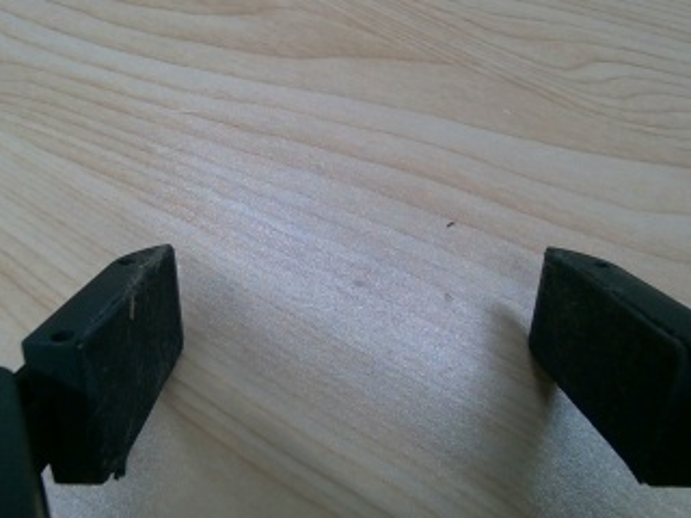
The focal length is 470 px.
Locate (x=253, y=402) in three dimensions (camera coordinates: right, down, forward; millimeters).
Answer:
(-19, 29, 95)

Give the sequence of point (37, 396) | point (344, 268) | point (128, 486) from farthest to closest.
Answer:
point (344, 268), point (128, 486), point (37, 396)

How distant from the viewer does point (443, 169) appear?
12.6 cm

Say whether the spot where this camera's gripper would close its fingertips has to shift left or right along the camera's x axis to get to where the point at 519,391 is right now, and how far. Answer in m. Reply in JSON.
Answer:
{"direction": "right", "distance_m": 0.034}

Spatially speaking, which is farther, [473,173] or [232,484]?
[473,173]

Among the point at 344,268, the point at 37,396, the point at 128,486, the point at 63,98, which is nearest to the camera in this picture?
the point at 37,396

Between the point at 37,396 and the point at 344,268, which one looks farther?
the point at 344,268

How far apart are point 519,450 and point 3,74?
17.0 cm

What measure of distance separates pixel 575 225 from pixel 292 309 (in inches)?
2.89

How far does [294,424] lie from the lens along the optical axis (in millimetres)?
94

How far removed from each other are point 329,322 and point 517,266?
1.84 inches

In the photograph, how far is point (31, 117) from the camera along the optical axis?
12.7 centimetres

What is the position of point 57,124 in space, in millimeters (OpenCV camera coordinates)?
(-81, -38, 126)

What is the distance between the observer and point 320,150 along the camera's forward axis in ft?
0.416

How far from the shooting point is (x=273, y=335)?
10.2cm

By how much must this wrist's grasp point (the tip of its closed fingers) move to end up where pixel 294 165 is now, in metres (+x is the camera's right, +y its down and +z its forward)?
(-0.016, -0.031, 0.011)

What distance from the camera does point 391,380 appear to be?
9.9 cm

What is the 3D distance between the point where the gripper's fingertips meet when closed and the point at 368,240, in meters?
0.011

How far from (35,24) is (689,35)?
21.1cm

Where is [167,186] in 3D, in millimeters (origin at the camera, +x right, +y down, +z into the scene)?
(-46, -19, 118)

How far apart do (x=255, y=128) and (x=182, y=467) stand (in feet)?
0.285

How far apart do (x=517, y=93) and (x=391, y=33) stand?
0.143 ft

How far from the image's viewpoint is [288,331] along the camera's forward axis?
103mm

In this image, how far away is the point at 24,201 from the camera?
0.374 ft

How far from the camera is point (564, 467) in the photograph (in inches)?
3.68

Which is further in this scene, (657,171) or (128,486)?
(657,171)

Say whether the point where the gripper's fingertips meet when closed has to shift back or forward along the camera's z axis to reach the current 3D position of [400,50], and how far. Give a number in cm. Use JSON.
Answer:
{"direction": "forward", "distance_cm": 3.4}
